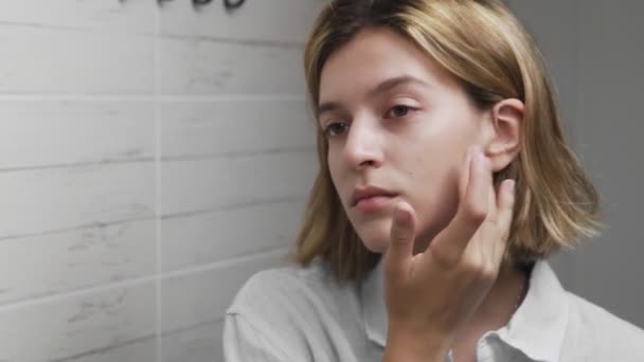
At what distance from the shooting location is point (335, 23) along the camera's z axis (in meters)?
1.06

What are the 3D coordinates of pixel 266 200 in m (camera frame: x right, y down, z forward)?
(-0.10, 0.03, 1.50)

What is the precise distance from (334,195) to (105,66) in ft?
1.18

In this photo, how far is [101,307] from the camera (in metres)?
1.21

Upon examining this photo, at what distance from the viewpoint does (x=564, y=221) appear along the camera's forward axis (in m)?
1.15

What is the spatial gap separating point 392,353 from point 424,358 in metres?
0.03

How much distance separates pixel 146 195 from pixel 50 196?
0.57ft

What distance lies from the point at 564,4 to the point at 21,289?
50.9 inches

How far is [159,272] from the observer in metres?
1.30

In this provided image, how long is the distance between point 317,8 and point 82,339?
740mm

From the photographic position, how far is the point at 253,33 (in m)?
1.43

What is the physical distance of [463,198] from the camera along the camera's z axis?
908mm

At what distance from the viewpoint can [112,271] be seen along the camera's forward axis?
1.22 meters

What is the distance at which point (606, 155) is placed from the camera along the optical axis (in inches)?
72.3

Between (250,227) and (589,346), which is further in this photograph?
(250,227)

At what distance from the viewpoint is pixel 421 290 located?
923 millimetres

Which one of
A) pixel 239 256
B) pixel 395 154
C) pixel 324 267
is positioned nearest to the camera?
pixel 395 154

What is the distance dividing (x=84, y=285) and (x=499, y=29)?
65cm

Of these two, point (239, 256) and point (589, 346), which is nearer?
point (589, 346)

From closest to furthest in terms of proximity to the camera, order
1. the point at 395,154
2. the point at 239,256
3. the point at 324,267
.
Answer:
1. the point at 395,154
2. the point at 324,267
3. the point at 239,256

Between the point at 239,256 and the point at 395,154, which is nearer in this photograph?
the point at 395,154

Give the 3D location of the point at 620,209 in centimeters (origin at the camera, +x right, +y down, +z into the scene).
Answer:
(63, 6, 183)

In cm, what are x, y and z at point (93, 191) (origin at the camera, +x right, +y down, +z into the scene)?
(-31, 1, 118)
